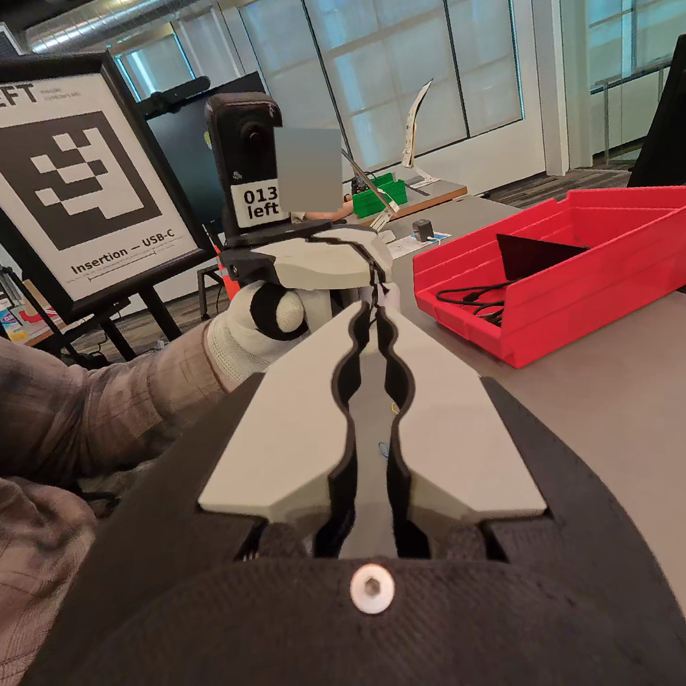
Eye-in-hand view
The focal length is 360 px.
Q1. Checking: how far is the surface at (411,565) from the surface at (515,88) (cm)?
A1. ~575cm

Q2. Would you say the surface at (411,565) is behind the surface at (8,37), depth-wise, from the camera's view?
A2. No

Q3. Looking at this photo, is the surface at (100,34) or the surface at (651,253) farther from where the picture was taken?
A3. The surface at (100,34)

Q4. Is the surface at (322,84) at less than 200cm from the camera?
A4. No

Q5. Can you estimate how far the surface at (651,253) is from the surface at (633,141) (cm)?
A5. ~559cm

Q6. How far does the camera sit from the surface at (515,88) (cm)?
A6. ~431cm

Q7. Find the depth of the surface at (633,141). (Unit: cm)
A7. ~417cm

